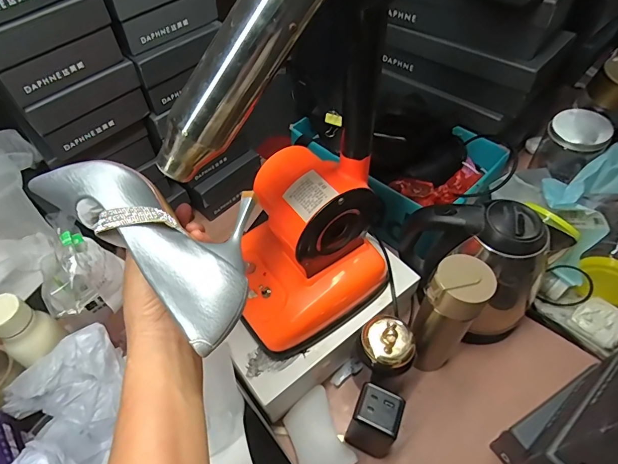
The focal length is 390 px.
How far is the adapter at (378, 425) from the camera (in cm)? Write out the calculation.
Edges: (387, 390), (364, 453)
Real size: about 8.8 cm
Size in pixels = sqrt((387 - 364)^2 + (453 - 390)^2) = 67 px
Distance from the camera = focal length * real size / size in pixels = 390 * 8.8 / 67 = 51.2 cm
